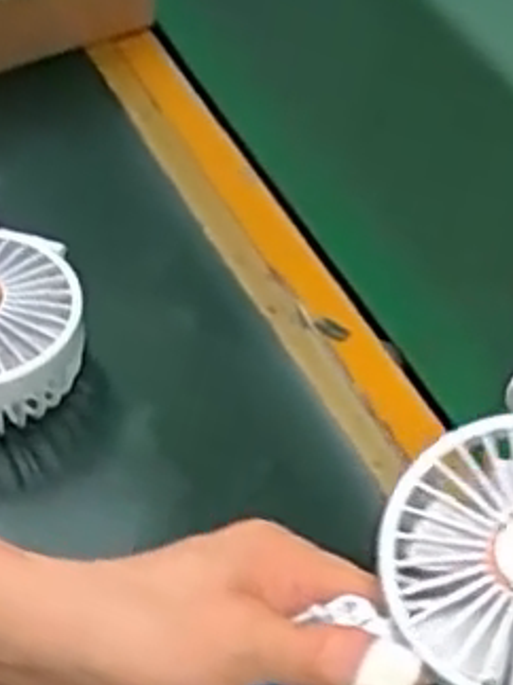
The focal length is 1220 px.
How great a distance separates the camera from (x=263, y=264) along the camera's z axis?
56.5 cm

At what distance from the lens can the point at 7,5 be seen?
633 mm

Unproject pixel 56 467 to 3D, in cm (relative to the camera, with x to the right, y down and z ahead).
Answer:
(-8.0, 5.0, 48.8)

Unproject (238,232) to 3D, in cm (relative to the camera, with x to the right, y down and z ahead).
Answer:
(-0.8, -5.2, 58.0)

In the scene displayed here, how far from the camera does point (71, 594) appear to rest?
1.143 ft

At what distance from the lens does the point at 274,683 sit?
361mm

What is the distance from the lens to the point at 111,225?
580mm

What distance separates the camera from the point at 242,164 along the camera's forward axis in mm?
624

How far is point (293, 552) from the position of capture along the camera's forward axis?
368 mm

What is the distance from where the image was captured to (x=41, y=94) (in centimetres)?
65.5

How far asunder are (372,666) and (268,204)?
30.3 cm

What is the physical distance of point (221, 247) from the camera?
57.3 cm

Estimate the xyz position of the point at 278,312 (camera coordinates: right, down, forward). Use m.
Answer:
(0.010, -0.013, 0.548)

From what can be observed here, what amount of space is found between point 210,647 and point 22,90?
0.398 meters
